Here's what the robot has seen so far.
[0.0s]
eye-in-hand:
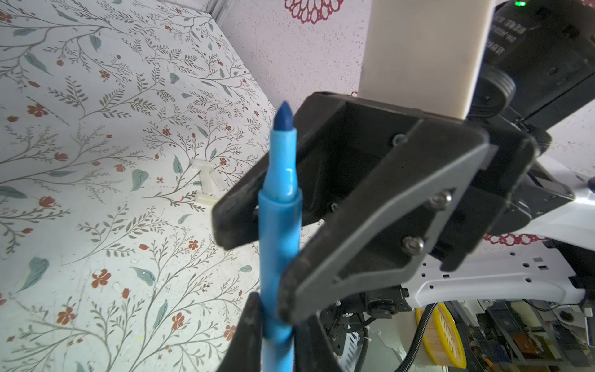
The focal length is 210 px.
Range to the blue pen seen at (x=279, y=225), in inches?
3
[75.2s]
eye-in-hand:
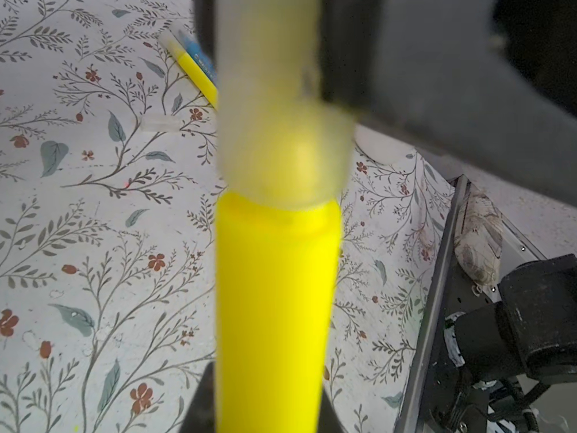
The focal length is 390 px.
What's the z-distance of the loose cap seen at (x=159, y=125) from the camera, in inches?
14
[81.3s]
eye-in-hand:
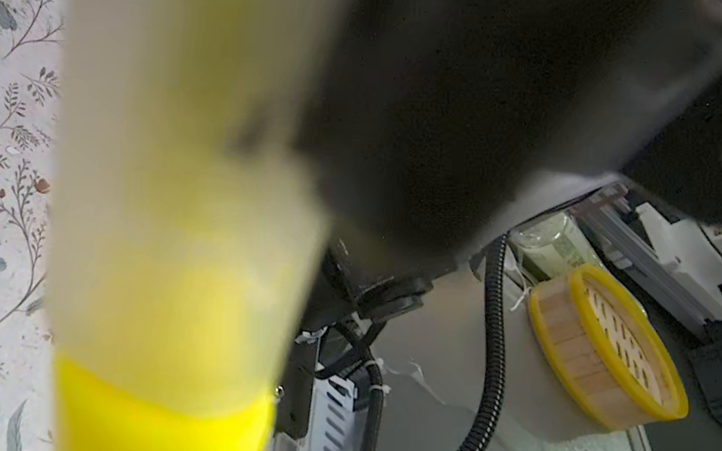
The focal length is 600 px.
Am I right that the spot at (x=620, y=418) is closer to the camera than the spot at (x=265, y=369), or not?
no
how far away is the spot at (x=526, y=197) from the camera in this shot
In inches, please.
2
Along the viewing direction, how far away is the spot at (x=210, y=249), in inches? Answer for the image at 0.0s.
12
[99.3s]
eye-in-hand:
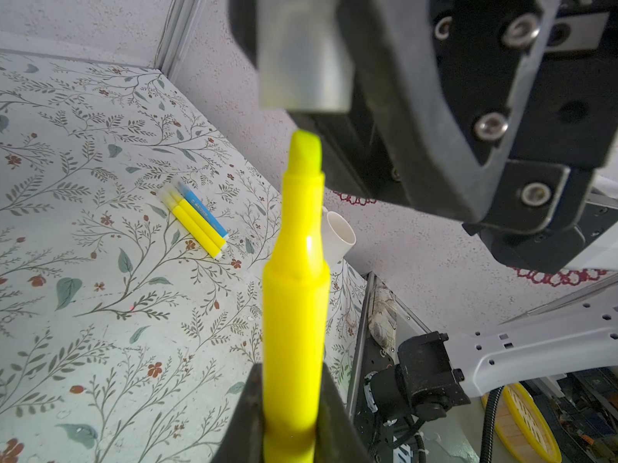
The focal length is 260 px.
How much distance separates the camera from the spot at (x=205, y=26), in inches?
23
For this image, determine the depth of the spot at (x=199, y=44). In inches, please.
24
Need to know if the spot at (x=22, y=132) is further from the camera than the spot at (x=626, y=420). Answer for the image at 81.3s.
no
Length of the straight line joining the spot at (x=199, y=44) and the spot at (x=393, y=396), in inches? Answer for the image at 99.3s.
31
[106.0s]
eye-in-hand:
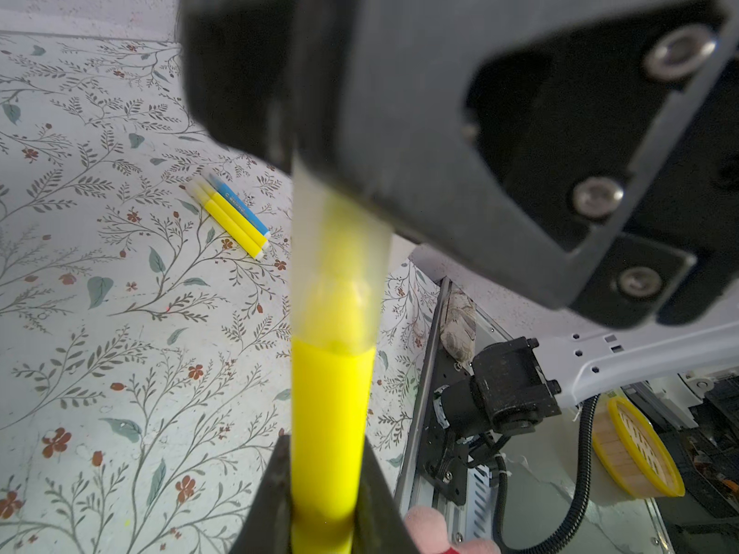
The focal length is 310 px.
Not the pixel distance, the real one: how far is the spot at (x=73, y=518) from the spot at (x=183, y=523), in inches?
3
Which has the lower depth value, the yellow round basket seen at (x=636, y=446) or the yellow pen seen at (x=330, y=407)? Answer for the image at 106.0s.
yellow pen
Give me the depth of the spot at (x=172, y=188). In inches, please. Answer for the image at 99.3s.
16
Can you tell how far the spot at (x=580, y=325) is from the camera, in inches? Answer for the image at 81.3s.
31
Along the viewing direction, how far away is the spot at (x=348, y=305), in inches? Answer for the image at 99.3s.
21
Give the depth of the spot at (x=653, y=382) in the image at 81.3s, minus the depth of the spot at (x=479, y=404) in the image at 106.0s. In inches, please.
17
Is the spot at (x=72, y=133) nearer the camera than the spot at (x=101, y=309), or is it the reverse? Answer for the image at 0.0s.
spot at (x=101, y=309)
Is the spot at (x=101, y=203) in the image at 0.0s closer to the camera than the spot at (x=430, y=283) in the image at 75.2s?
yes
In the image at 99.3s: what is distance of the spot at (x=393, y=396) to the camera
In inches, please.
15
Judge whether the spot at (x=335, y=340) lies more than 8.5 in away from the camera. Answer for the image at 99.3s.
yes
